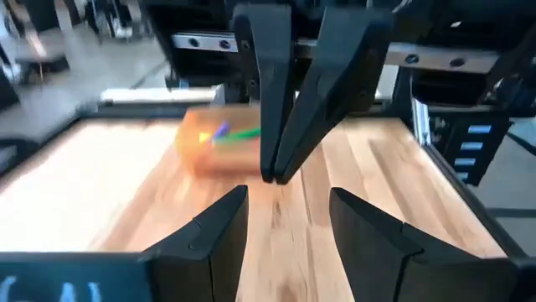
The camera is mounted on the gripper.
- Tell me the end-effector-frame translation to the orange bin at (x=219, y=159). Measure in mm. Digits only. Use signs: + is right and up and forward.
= -92, -101, 305
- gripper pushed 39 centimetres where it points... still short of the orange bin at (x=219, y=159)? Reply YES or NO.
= NO
